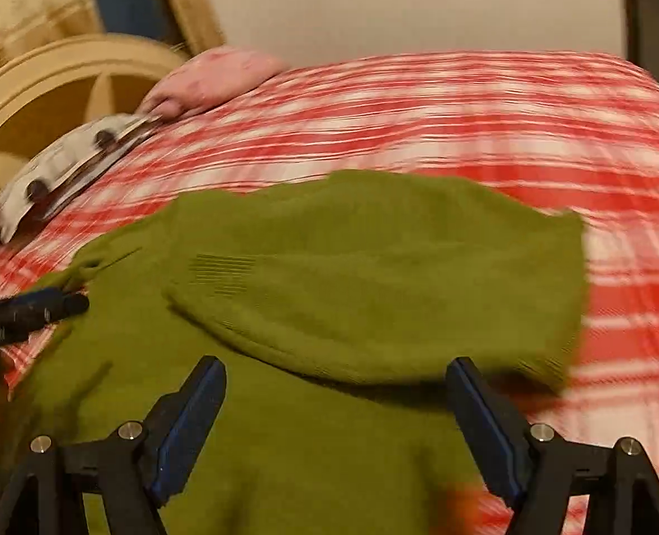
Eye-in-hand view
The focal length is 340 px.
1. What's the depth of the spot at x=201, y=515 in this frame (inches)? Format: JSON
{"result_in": 5.4}
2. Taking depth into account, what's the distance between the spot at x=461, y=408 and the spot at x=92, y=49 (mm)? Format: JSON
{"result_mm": 1561}
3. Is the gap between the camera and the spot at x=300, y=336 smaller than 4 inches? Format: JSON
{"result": false}
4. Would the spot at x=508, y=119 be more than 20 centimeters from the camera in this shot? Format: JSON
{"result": true}
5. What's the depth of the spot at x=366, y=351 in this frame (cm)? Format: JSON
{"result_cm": 19.2}
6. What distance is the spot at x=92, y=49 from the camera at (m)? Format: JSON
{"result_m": 0.907}
